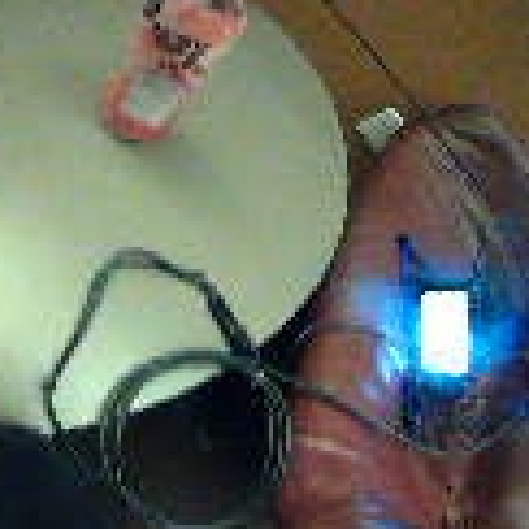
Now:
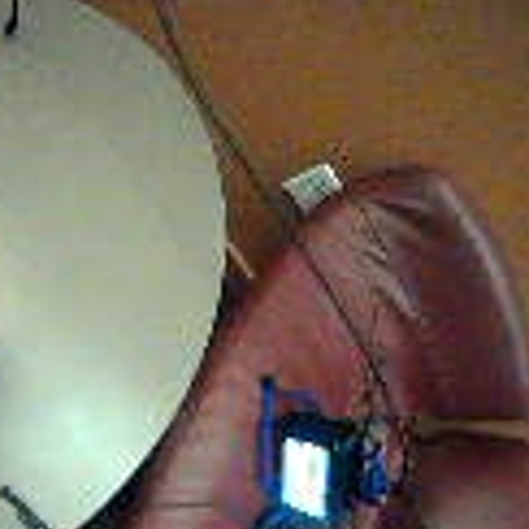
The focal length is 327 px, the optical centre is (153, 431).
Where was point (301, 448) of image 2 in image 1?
[440, 298]
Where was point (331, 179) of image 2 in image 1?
[396, 120]
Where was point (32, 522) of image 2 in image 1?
[225, 318]
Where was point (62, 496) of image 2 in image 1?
[251, 298]
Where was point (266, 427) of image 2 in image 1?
[405, 282]
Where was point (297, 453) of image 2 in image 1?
[435, 305]
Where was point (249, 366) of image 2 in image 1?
[384, 225]
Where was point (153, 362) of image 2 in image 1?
[313, 201]
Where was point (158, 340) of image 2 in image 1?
[314, 185]
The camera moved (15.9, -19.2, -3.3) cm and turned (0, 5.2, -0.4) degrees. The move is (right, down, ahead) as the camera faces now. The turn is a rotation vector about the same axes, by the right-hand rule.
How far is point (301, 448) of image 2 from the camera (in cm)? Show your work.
In image 1: (440, 298)
Lens distortion: too large to triangulate
Depth by eye: about 36.9 cm
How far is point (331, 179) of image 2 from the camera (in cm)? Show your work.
In image 1: (396, 120)
Lens distortion: too large to triangulate
Depth by eye: about 47.9 cm
